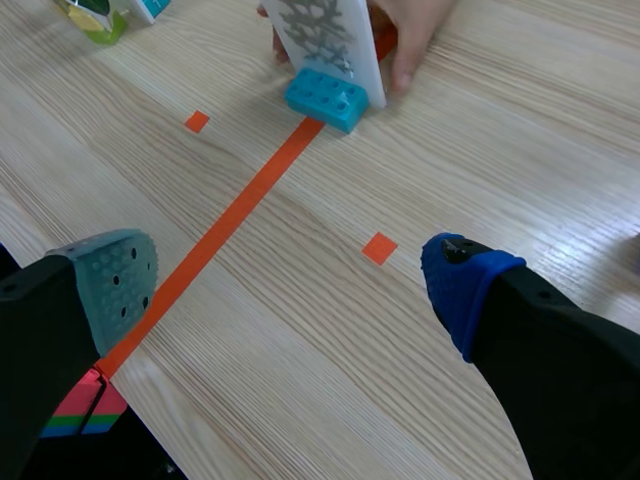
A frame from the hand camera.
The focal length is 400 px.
(1) For this image, determine the depth of the surface at column 66, row 341.
a. 13.4 cm
b. 5.8 cm
c. 8.8 cm
d. 20.3 cm
Solution: c.
(2) Of the surface at column 609, row 57 and the surface at column 458, row 355, which lies nearer to the camera?
a. the surface at column 609, row 57
b. the surface at column 458, row 355
Solution: b.
(3) Which one is closer to the lens, the surface at column 202, row 358 or the surface at column 234, row 152, in this image?
a. the surface at column 234, row 152
b. the surface at column 202, row 358
Solution: b.
